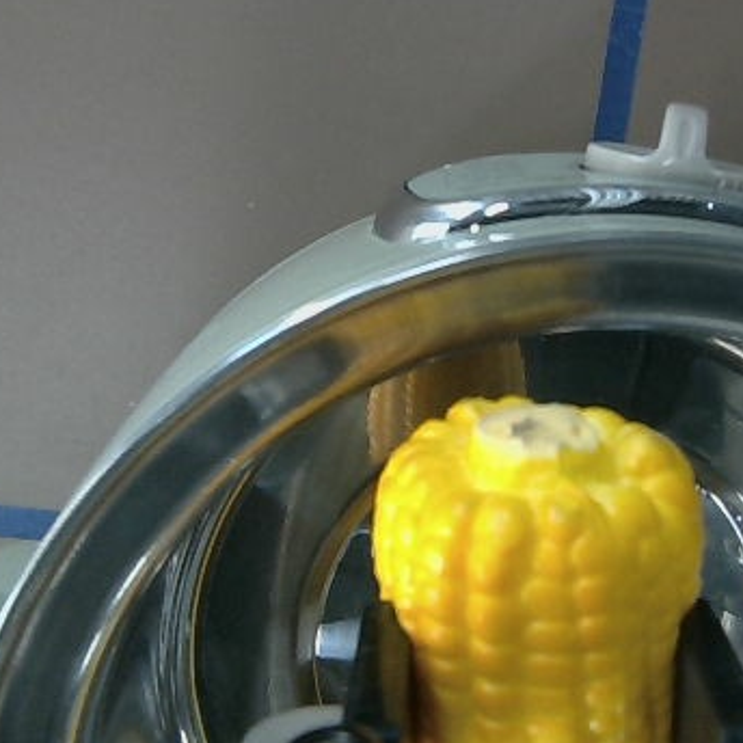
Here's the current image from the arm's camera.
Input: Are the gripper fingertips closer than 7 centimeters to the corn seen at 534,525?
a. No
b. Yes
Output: b
